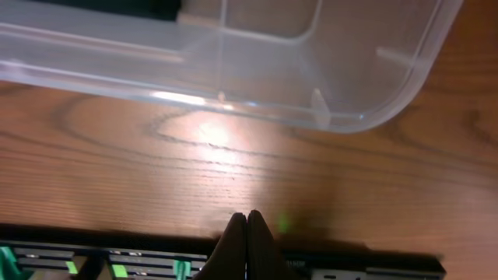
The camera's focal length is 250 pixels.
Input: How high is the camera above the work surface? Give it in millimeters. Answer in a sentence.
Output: It's 228 millimetres up.
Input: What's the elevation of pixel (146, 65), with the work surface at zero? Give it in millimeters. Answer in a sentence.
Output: Its height is 0 millimetres.
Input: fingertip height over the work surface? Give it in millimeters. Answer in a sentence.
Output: The tips are 160 millimetres up.
